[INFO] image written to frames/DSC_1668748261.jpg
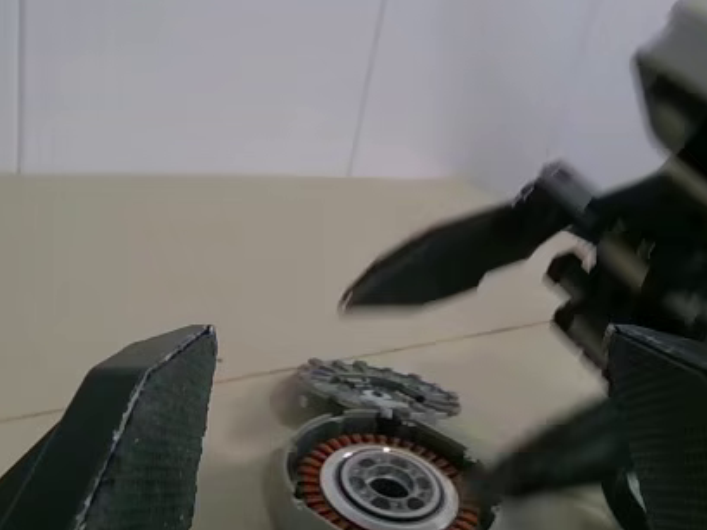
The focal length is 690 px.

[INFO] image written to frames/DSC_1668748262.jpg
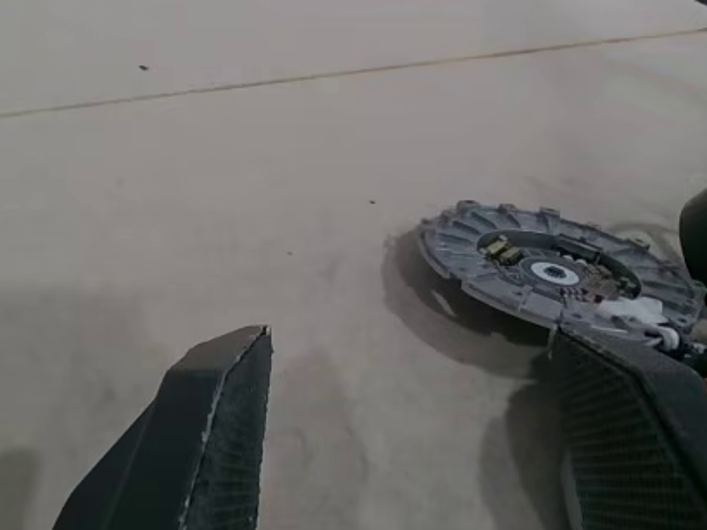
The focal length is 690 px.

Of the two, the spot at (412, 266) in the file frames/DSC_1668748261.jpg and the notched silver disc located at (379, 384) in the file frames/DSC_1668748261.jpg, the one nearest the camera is the spot at (412, 266) in the file frames/DSC_1668748261.jpg.
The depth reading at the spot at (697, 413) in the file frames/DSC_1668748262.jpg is 7.1 cm.
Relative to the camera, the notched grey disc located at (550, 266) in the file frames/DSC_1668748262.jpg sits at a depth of 21.5 cm.
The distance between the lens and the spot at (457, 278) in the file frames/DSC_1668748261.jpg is 21.8 cm.
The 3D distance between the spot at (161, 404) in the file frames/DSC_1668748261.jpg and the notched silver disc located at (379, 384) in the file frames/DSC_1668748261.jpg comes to 27.7 cm.
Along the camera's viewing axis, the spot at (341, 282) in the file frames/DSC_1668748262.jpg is 20.1 cm out.
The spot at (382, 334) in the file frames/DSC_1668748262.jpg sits 18.9 cm from the camera.
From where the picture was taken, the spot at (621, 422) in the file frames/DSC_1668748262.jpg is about 7.9 cm away.
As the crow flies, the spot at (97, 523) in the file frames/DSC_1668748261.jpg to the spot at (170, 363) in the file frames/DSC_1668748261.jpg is 2.5 cm.
